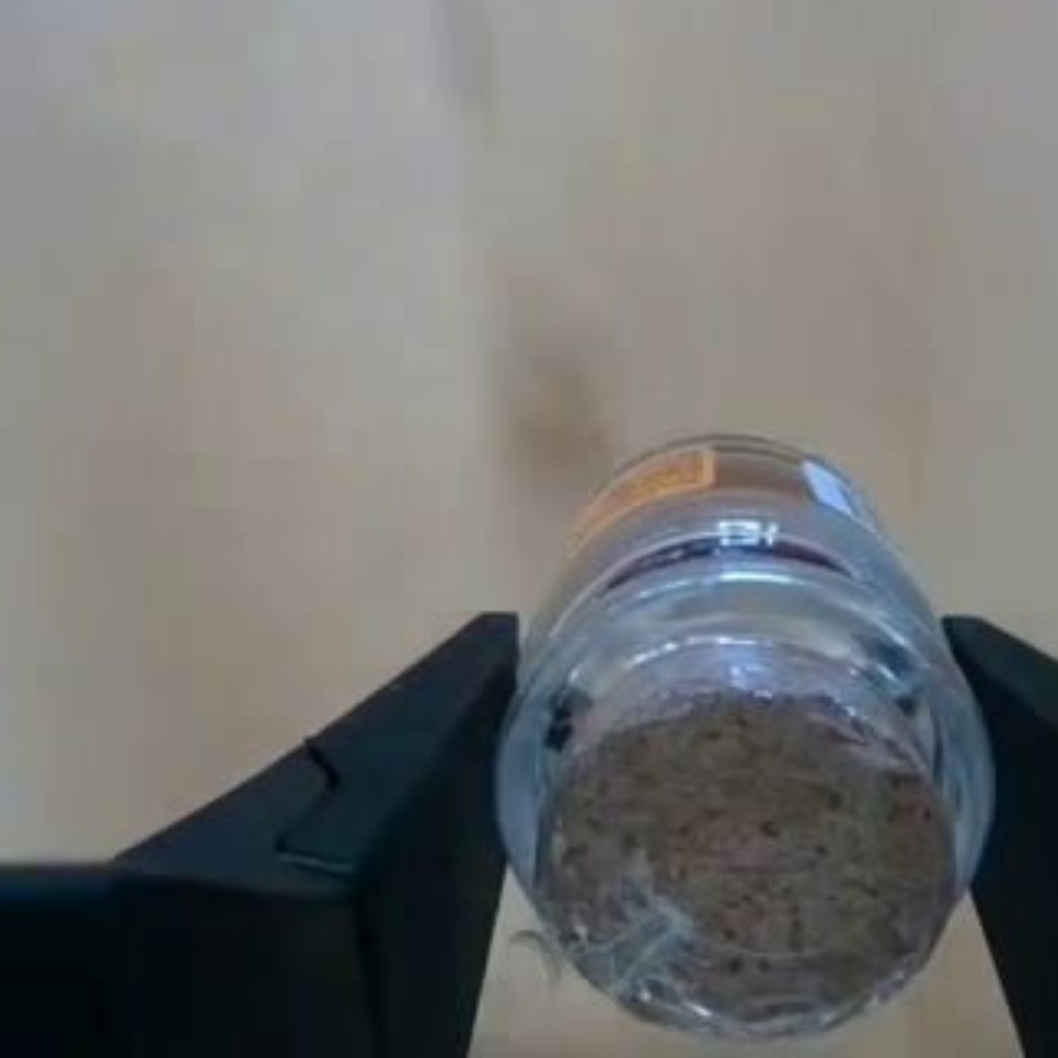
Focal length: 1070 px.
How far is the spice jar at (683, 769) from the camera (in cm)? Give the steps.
True size ≈ 3.9 cm
Endpoints: (511, 856), (940, 641)
Apparent size = √((940 − 511)² + (856 − 641)²) = 480 px
Depth = focal length × true size ÷ apparent size = 1070 × 3.9 ÷ 480 = 8.7 cm
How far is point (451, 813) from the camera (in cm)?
7.4
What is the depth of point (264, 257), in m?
0.242
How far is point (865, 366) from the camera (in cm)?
23.8
